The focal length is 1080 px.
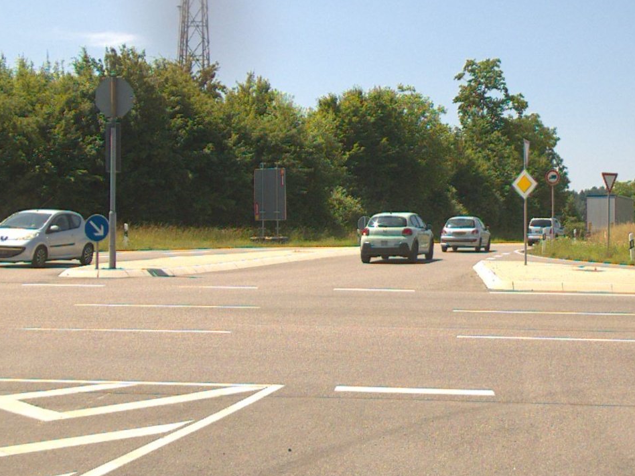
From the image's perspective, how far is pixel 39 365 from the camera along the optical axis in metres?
11.4

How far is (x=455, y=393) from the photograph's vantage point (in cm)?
993

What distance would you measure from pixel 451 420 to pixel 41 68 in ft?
206

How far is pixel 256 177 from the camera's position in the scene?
60.8m

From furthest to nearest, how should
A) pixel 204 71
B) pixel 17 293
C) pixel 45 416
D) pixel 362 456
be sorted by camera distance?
pixel 204 71, pixel 17 293, pixel 45 416, pixel 362 456

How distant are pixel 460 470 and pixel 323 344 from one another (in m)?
6.56

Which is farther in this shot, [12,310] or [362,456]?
[12,310]

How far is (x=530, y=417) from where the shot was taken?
876 cm

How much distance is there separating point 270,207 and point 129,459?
176 ft

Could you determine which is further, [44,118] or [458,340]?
[44,118]

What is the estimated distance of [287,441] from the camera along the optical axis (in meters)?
7.78

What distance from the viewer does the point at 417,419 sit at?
28.1 ft

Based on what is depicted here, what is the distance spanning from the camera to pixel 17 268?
1126 inches

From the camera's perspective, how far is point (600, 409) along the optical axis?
30.0ft

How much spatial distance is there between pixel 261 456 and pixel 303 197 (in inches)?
2655

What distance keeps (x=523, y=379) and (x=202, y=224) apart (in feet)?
177

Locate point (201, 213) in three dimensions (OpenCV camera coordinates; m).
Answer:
(-6.67, -1.35, 63.14)

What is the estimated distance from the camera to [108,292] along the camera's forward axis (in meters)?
20.6

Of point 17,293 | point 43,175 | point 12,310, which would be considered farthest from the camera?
point 43,175

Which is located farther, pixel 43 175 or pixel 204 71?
pixel 204 71

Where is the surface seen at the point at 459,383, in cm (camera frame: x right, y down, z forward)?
(138, 135, 1047)

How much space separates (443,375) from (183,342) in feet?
12.6

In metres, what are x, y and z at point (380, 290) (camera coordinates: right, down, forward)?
(1.23, 0.99, 21.22)
